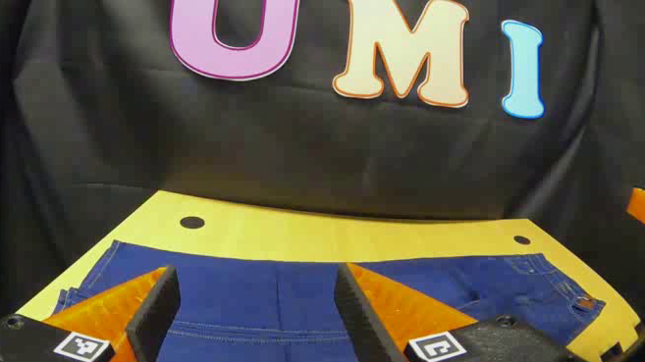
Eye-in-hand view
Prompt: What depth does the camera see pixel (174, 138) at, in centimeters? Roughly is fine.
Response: 61 cm.

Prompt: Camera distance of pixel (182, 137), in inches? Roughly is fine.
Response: 24 in.

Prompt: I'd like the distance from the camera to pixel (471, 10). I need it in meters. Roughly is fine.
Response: 0.56 m.

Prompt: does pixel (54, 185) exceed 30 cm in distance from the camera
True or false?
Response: True.

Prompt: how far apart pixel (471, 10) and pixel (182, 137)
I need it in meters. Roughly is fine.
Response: 0.73 m.

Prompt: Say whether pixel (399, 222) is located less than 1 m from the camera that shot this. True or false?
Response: True.

